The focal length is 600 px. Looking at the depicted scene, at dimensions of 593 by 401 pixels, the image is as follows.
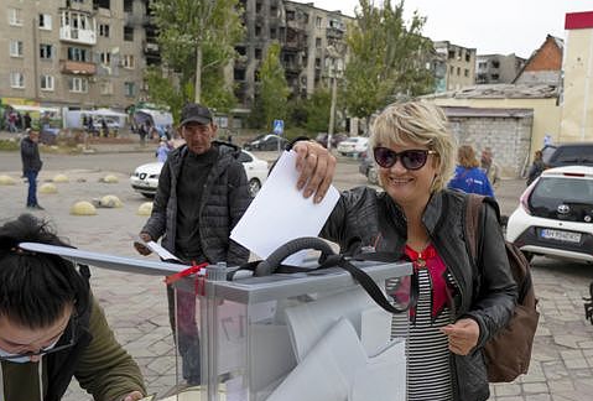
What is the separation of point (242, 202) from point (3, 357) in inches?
108

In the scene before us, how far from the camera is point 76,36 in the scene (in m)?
56.2

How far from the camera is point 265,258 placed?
130 cm

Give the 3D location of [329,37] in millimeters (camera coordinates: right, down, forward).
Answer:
(4335, -20963, 78695)

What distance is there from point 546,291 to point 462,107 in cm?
2294

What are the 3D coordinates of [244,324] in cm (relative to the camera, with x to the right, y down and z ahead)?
(-9, 23, 109)

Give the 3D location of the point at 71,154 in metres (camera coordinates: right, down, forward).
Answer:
(-12.70, -2.60, 34.38)

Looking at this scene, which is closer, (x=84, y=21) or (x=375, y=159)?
(x=375, y=159)

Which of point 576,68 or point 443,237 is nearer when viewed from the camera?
point 443,237

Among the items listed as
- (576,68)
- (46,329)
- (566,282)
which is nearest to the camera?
(46,329)

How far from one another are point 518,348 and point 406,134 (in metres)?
0.86

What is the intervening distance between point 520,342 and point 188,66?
35985mm

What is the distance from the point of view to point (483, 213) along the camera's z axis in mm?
2044

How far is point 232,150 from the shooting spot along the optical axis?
184 inches

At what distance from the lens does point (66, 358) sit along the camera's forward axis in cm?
199

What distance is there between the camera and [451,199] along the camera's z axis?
2.05 meters

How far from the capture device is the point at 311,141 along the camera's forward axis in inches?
66.6

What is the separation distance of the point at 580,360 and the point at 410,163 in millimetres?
4345

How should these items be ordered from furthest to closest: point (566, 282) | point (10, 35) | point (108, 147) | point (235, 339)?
point (10, 35) > point (108, 147) > point (566, 282) > point (235, 339)

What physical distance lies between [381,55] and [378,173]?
4110 cm

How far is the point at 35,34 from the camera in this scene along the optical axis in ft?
177

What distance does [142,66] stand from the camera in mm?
62423

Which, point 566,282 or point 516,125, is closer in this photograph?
point 566,282
